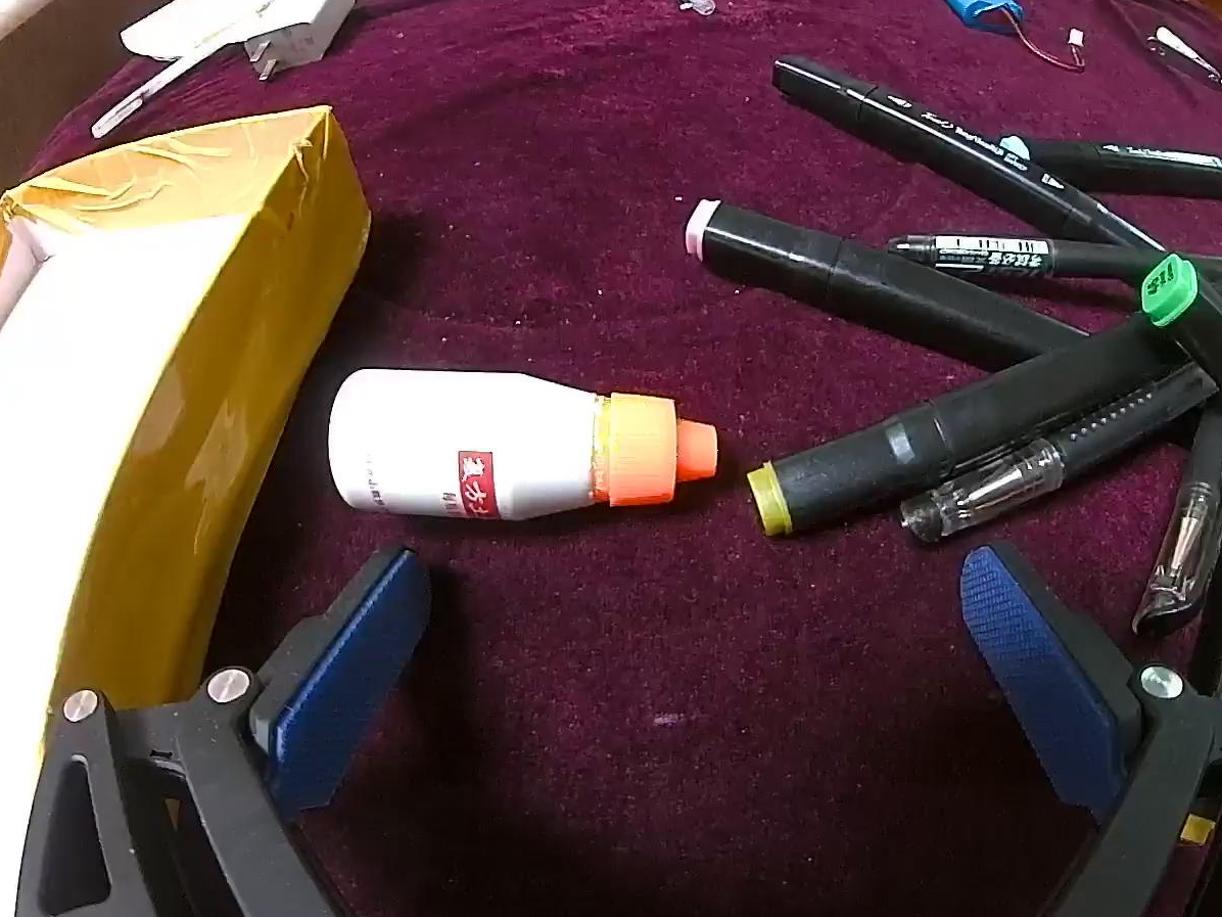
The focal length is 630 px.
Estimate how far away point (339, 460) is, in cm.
9.7
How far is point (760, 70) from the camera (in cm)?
22.0
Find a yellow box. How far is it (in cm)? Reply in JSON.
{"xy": [246, 310], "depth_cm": 10.9}
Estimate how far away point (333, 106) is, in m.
0.219
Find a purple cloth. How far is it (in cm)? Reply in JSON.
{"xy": [624, 126], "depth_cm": 19.6}
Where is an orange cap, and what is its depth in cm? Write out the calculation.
Location: (643, 451)
Edges: (595, 448), (716, 456)
Apparent span = sqrt((716 - 595)^2 + (456 - 448)^2) = 121 px
True span: about 2.2 cm
Distance from the camera = focal length * true span / apparent span = 630 * 2.2 / 121 = 11.5 cm
